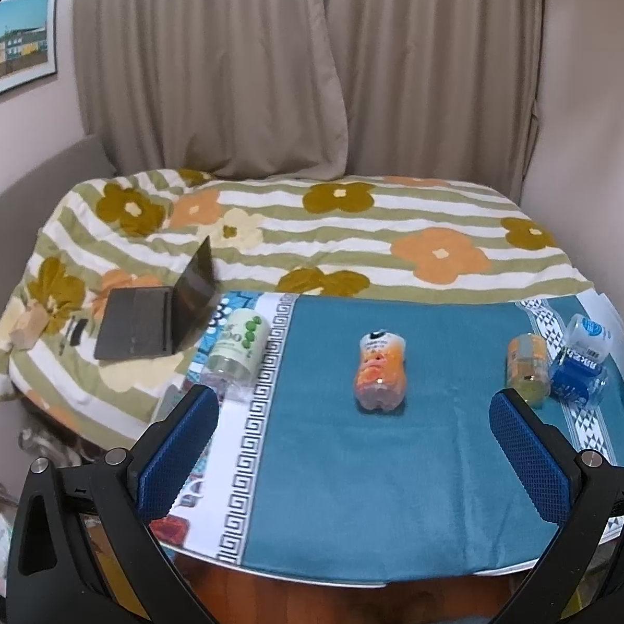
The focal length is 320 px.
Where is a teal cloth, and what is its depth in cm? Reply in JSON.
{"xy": [358, 472], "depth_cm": 31.2}
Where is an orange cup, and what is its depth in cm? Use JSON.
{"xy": [380, 371], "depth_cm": 34.6}
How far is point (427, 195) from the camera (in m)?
1.183
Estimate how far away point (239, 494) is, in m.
0.282
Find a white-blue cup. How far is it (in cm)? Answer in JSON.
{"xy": [588, 334], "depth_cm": 38.9}
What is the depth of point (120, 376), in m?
0.577
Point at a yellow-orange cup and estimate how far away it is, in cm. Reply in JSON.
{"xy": [529, 360], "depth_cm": 35.6}
